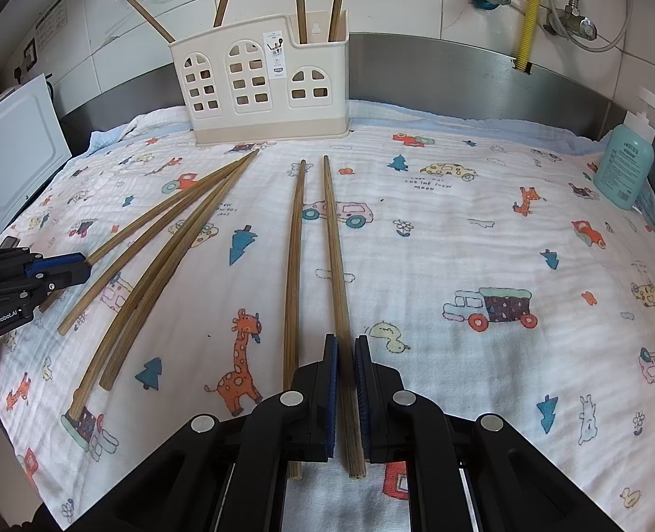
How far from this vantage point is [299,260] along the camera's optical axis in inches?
6.45

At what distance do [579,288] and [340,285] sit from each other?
0.16 m

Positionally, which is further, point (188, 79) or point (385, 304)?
point (188, 79)

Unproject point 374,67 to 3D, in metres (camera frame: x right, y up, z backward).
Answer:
(0.060, 0.269, -0.315)

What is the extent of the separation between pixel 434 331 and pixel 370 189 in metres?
0.12

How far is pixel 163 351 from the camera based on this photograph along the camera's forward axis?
0.13m

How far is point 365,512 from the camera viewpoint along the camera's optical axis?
0.08m

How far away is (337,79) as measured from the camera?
0.24 meters

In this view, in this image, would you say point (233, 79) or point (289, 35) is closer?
point (289, 35)

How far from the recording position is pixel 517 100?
0.29 metres

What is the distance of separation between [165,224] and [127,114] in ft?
1.42

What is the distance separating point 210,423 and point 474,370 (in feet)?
0.36

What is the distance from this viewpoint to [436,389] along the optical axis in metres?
0.11

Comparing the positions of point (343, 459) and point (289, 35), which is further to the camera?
point (289, 35)

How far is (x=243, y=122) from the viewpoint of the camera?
10.92 inches

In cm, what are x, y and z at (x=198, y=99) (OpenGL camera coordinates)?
(-14.9, 18.9, -26.1)

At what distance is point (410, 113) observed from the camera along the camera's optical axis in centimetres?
33.4

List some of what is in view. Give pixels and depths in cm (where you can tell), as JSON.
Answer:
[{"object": "steel backsplash", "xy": [436, 64], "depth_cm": 29.2}, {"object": "cream holder", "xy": [262, 82], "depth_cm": 24.0}, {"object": "teal pump bottle", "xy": [624, 161]}, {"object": "cartoon-print cloth", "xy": [459, 254], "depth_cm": 16.1}, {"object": "yellow hose", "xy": [531, 13]}]
